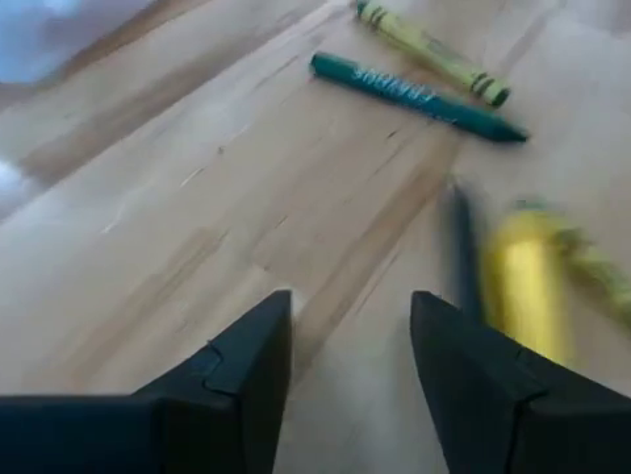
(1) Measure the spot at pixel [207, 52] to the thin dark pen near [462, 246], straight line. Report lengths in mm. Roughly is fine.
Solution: 127 mm
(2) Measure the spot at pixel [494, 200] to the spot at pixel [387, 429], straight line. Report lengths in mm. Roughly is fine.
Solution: 81 mm
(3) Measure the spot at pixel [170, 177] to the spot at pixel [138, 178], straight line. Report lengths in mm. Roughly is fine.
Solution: 10 mm
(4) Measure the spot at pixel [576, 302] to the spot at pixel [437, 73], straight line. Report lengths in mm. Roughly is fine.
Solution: 105 mm
